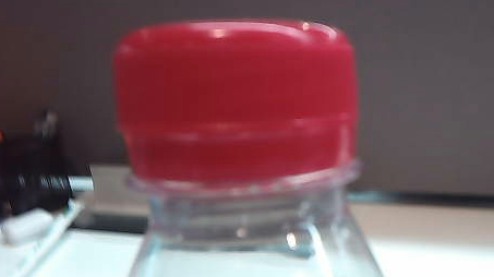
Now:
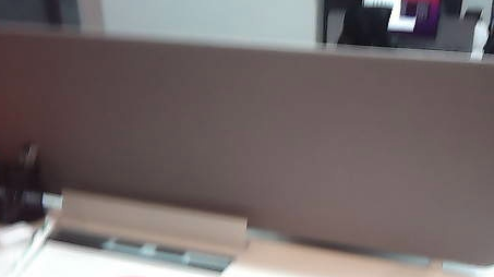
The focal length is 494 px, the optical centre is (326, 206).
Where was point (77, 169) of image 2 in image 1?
[106, 136]
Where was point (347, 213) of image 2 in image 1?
[487, 144]
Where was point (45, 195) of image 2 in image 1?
[71, 179]
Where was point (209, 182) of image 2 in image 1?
hidden
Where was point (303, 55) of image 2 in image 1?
out of view
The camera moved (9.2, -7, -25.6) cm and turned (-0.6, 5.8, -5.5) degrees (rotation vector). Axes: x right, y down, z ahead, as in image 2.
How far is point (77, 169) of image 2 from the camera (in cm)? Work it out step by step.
Same point in image 1: (106, 136)
Lens distortion: small
Corrected for the turn = (106, 136) rotated by (0.6, -5.8, 5.5) degrees = (51, 103)
Parallax in y = 103 − 169 = -66 px
Pixels from centre = 103 − 206 = -103 px
Depth = (focal length × move down − pixels from centre × move ahead) / parallax = (494 × (-7) − (-103) × (-25.6)) / (-66) = (-3458 − 2636.8) / (-66) = -6094.8 / (-66) = 92.3 cm
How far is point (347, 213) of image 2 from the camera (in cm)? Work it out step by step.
Same point in image 1: (487, 144)
Lens distortion: small
Corrected for the turn = (487, 144) rotated by (0.6, -5.8, 5.5) degrees = (439, 153)
Parallax in x = 439 − 347 = 92 px
Pixels from centre = 439 − 326 = 113 px
Depth = (focal length × move right − pixels from centre × move ahead) / parallax = (494 × 9.2 − 113 × (-25.6)) / 92 = (4544.8 − (-2892.8)) / 92 = 7437.6 / 92 = 80.8 cm
